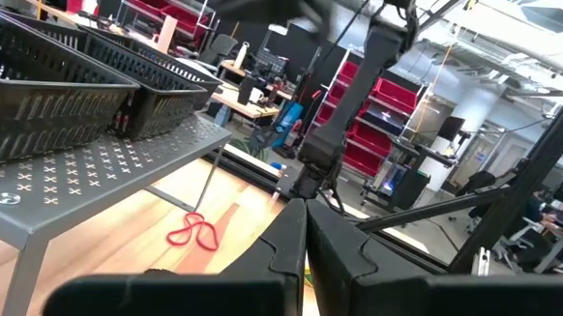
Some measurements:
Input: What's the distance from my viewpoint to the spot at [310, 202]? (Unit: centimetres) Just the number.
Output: 10.3
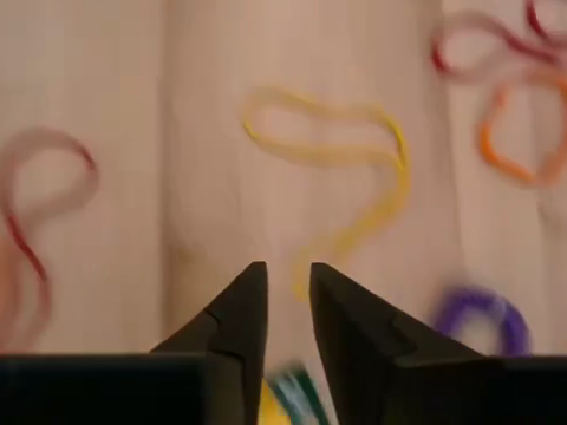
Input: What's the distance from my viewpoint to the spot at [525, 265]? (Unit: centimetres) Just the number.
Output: 19.8
